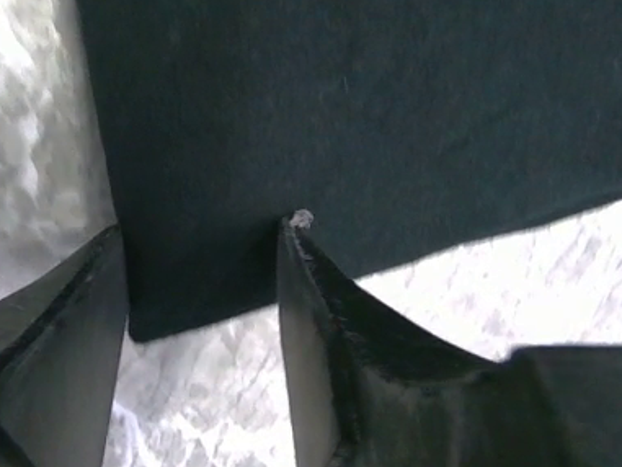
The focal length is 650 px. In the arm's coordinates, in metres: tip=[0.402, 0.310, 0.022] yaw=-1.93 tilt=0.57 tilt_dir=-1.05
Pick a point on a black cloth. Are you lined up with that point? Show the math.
Black cloth: pixel (415, 7)
Going straight down, the gripper lands at: (193, 227)
Offset right in the image ≈ 0.056 m
Offset up in the image ≈ 0.048 m
Image right, in the arm's axes = (cos(yaw), sin(yaw)) = (cos(-1.93), sin(-1.93)) = (-0.352, -0.936)
Image up, in the arm's axes = (-sin(yaw), cos(yaw)) = (0.936, -0.352)
Move = offset right × image right + offset up × image up = 0.056 × (-0.352, -0.936) + 0.048 × (0.936, -0.352) = (0.025, -0.069) m
New position = tip + move = (0.402, 0.310) + (0.025, -0.069) = (0.427, 0.241) m
Distance to move = √(0.025² + (-0.069)²) = 0.073 m
Lined up (within 0.02 m)? 0.073 ≥ 0.02, so no
